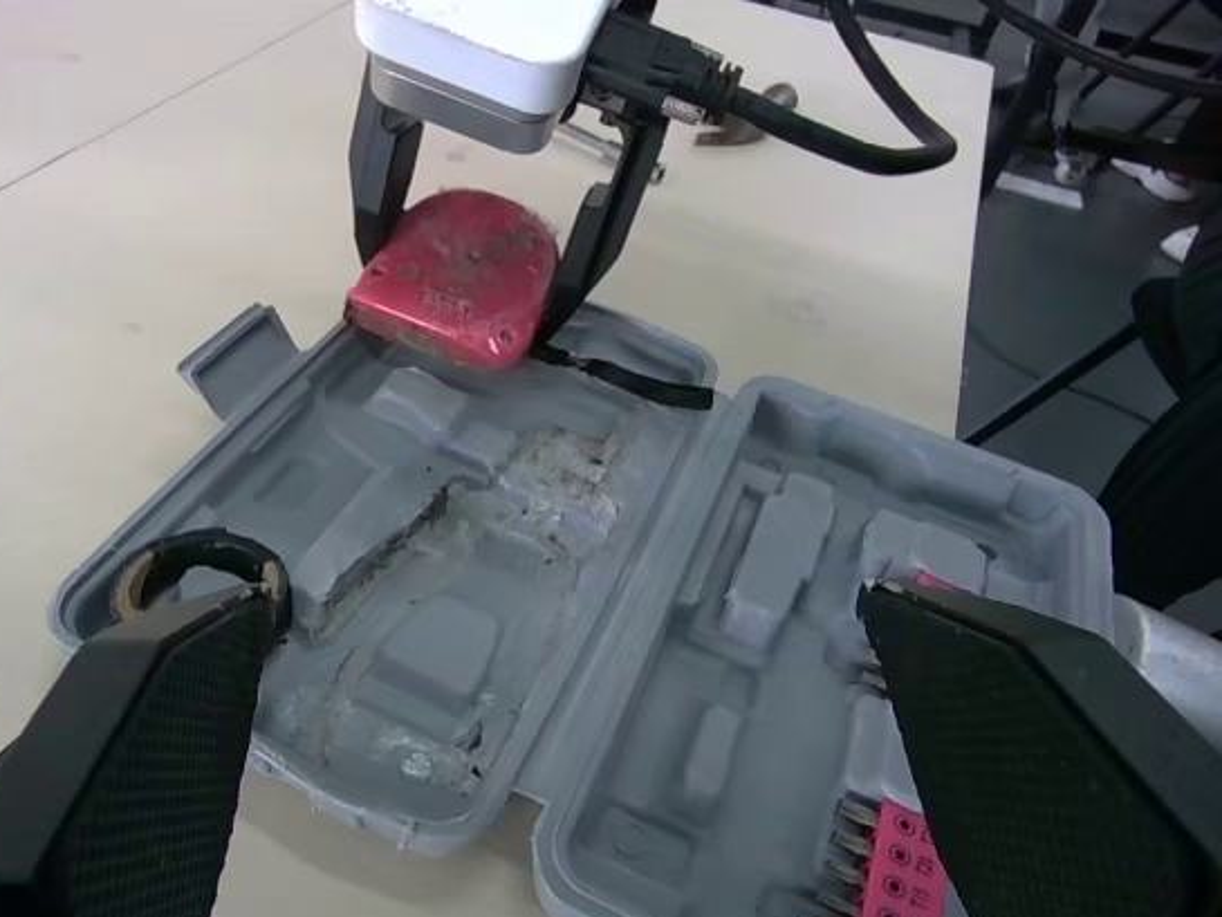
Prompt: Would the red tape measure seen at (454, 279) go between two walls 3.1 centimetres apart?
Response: No.

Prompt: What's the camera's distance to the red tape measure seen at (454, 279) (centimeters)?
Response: Roughly 27.8 centimetres.

